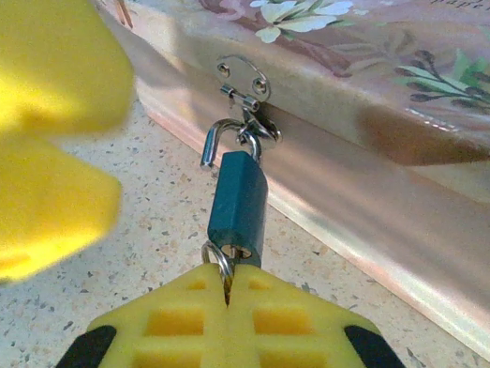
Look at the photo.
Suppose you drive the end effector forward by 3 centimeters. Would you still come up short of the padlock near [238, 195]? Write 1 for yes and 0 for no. 0
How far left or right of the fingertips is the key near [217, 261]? 0.3 centimeters to the left.
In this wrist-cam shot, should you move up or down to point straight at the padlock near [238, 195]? Up.
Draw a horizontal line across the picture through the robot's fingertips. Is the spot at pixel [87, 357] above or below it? Below.
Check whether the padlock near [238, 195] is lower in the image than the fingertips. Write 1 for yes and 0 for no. 0.
